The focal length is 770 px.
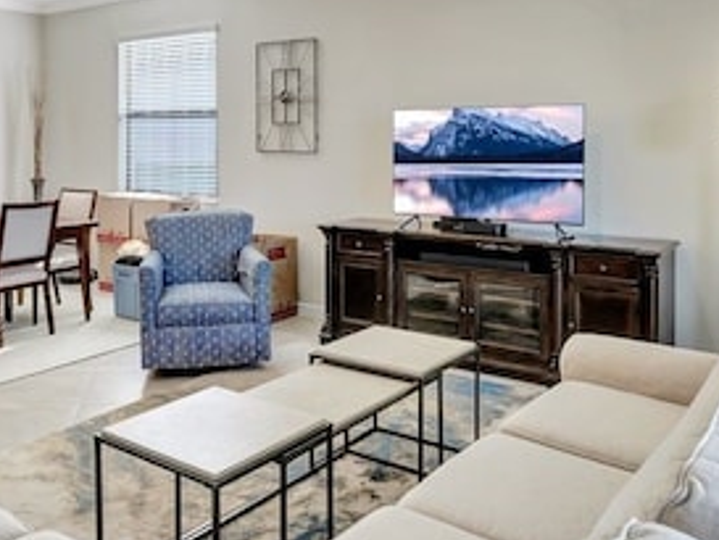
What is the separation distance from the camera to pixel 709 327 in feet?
14.3

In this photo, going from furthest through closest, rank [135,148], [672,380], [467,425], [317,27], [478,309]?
[135,148], [317,27], [478,309], [467,425], [672,380]

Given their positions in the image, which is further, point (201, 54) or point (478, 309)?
point (201, 54)

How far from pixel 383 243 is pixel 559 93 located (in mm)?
1368

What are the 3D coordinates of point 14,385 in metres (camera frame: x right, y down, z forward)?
(-1.83, 0.60, 4.03)

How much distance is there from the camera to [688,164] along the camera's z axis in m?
4.26

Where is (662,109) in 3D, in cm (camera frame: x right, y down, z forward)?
(163, -90, 427)

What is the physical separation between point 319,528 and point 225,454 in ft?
2.27

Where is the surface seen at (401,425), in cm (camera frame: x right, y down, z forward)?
(17, 68, 366)

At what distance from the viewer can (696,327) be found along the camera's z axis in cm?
441

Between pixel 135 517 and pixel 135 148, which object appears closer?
pixel 135 517

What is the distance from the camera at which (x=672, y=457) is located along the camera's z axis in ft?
4.51

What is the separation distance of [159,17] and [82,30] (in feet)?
3.40

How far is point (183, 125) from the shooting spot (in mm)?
6264

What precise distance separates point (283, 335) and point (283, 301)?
18.3 inches

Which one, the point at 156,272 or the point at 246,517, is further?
the point at 156,272

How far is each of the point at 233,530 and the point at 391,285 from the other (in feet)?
7.37

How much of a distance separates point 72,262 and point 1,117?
6.98 ft

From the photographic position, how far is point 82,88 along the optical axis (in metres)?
6.80

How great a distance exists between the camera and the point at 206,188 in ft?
20.5

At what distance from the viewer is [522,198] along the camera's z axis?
4514mm

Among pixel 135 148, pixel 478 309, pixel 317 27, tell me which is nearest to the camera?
pixel 478 309

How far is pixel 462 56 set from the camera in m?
4.80
